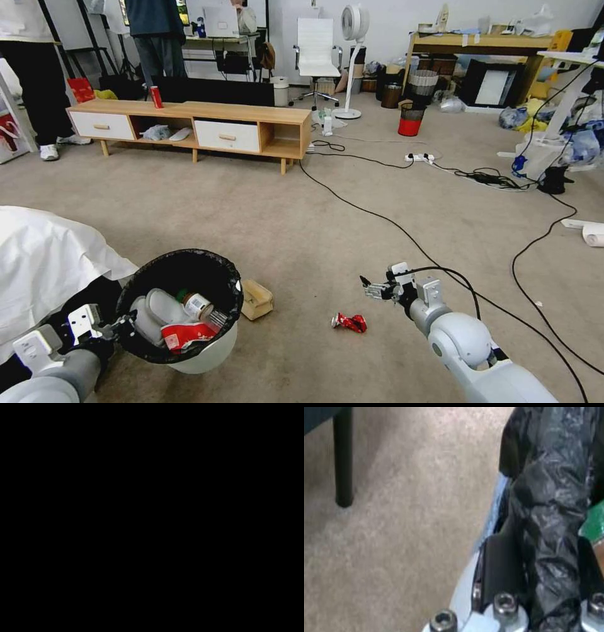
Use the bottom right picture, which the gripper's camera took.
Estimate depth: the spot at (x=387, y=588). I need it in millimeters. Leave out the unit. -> 504
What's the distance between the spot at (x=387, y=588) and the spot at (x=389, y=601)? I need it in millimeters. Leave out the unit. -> 15
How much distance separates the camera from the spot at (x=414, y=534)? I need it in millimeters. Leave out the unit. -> 553
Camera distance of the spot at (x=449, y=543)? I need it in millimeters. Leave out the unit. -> 564
